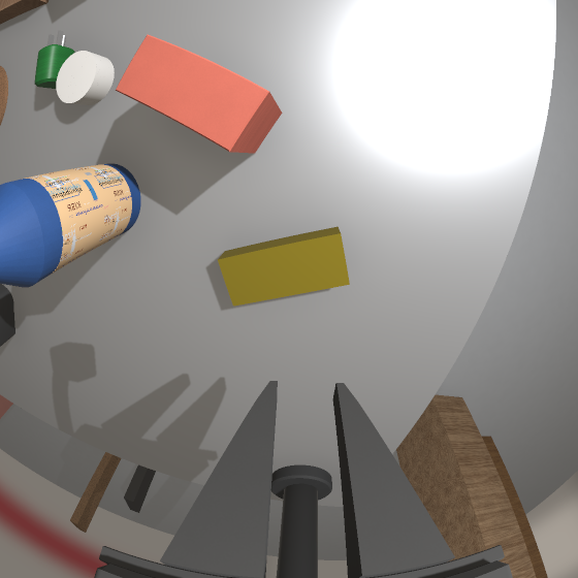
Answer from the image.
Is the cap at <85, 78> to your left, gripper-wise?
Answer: Yes
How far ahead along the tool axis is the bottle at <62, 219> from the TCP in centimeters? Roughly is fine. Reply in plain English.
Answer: Looks like 3cm.
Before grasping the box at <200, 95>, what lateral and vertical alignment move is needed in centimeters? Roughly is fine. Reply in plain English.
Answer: Shift 5cm to the left and 14cm up.
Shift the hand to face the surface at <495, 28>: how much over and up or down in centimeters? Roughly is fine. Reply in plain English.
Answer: Adjust 16cm to the right and 24cm up.
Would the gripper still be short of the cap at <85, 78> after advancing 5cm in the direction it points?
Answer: Yes
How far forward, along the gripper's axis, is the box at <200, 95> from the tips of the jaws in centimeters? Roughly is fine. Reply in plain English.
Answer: 5cm along the approach axis.
